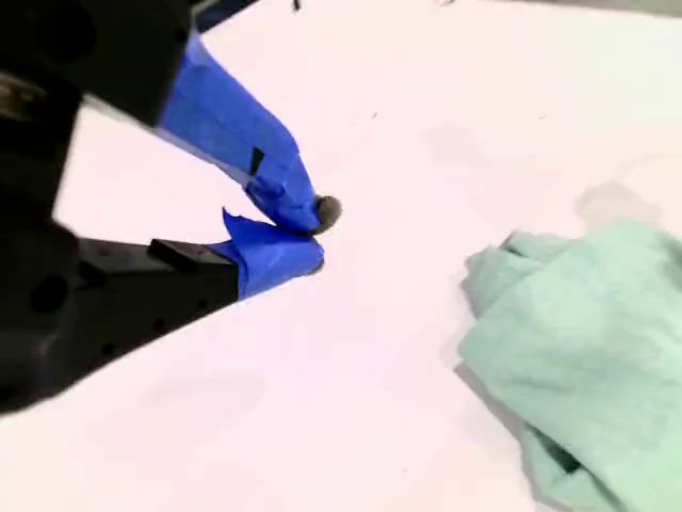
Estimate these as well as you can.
does the spot at (126, 412) exceed 130 mm in distance from the camera
Reply YES or NO.
YES.
Please tell me the depth of the spot at (477, 92) as seen from the camera. (Unit: millimetres) Reply in plain English.
About 374 mm.
What's the camera-distance offset of the spot at (461, 115) beyond the spot at (382, 429)? (Unit: millimetres) Reply in plain English.
Roughly 129 mm farther from the camera.
Could you estimate how far the spot at (516, 88) is from the camera? (Unit: millimetres) Reply in plain English.
Roughly 358 mm from the viewpoint.
Checking: how far is the spot at (166, 452) from my camera right now? (Unit: millimetres) Reply in plain English.
273 mm, roughly.
